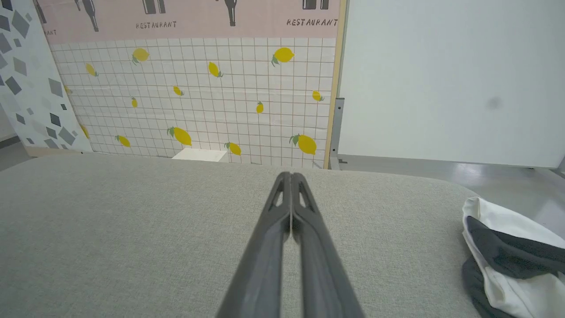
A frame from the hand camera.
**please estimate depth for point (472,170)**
approx. 110.6 centimetres

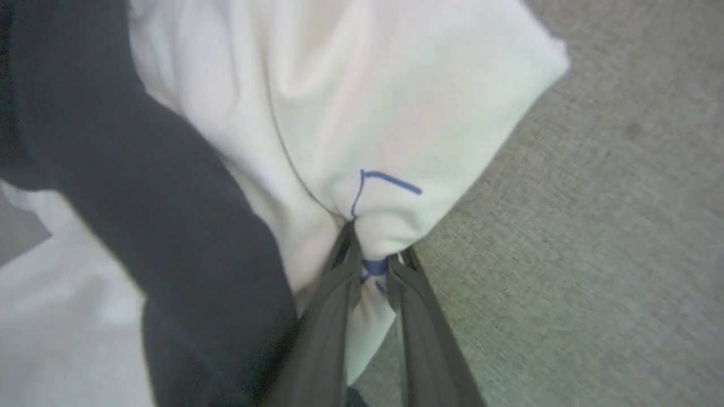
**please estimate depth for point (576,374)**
approx. 8.3 centimetres

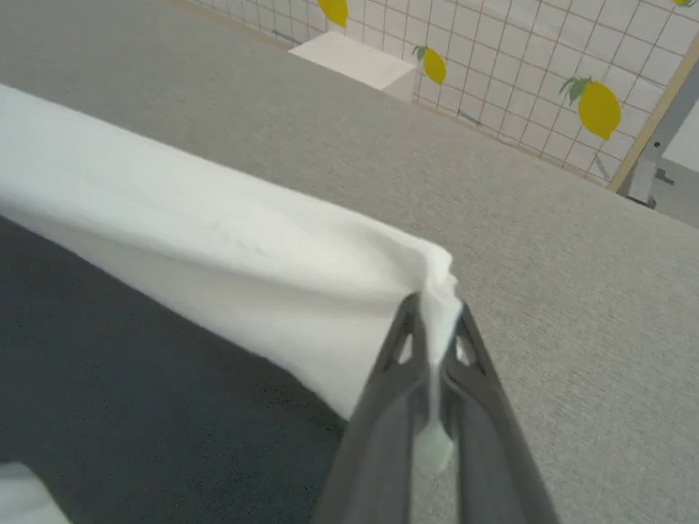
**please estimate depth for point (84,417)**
approx. 21.2 centimetres

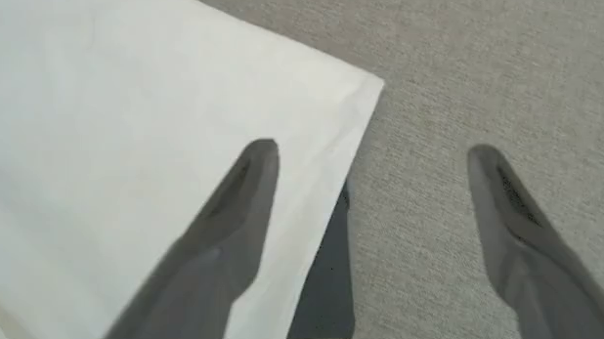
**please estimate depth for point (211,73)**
approx. 23.3 centimetres

